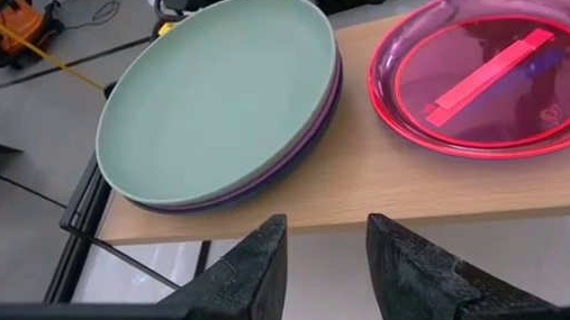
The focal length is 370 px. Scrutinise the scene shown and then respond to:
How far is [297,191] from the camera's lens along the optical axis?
0.820 feet

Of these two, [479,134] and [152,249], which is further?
[152,249]

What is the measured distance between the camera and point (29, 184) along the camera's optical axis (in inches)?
86.27

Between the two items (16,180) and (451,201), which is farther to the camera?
(16,180)

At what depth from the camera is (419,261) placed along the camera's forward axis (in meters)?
0.073

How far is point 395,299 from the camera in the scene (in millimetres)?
84

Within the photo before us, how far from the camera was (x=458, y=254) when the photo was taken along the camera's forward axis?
0.333m

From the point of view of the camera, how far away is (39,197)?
2095mm

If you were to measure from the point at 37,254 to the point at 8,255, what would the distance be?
21.3 cm

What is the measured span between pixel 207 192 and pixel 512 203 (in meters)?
0.175

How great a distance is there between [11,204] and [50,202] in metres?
0.325

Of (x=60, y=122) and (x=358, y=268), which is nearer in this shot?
(x=358, y=268)

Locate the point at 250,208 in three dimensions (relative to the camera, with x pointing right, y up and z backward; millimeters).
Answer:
(-24, -34, -255)

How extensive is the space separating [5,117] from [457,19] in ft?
11.281

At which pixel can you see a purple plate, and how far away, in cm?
(305, 146), 23.7 cm

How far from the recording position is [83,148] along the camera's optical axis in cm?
219.8

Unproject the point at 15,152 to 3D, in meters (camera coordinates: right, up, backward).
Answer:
(-1.806, 0.051, -2.475)

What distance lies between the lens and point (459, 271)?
2.68 inches
